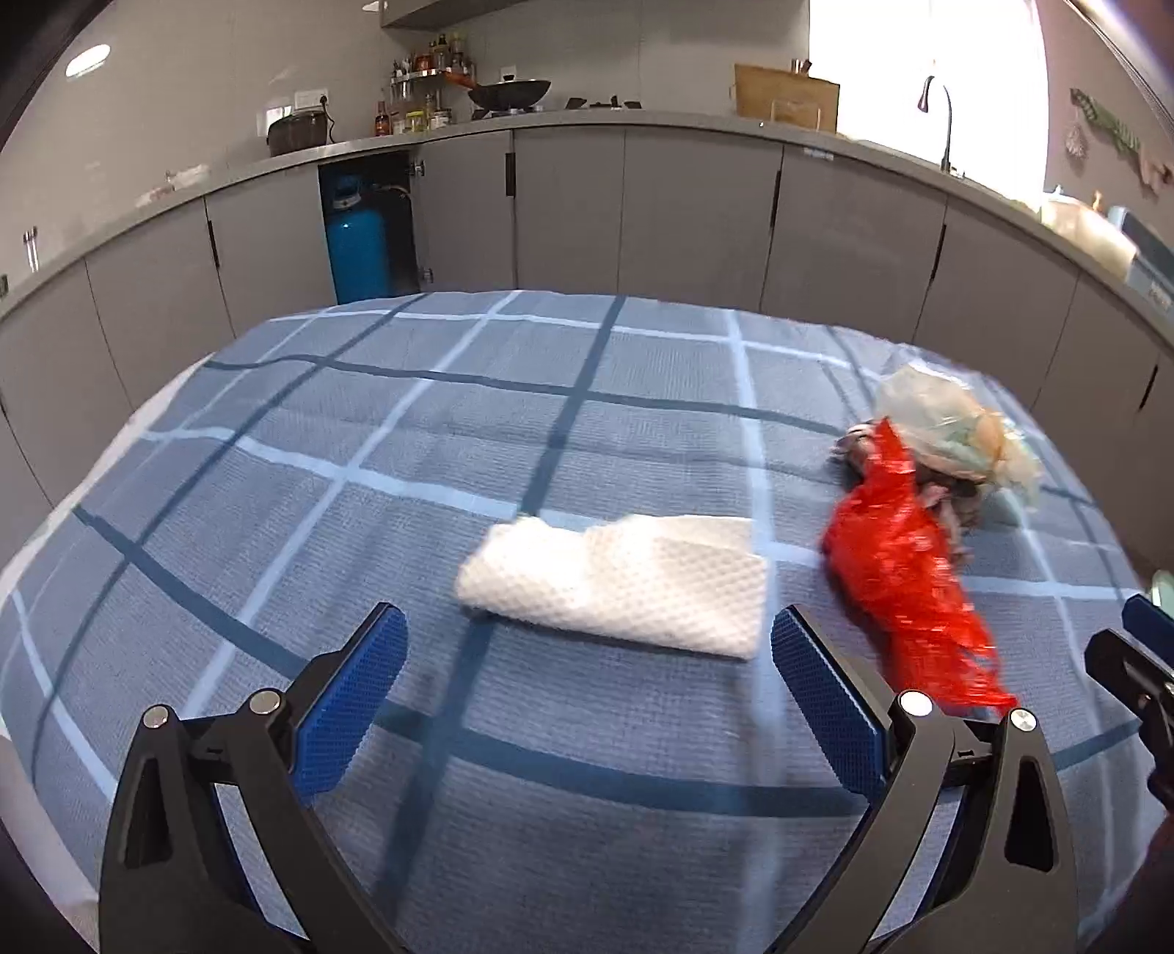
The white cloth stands 22 mm high.
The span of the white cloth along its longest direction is 105 mm.
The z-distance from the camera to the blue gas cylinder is 1316 mm.
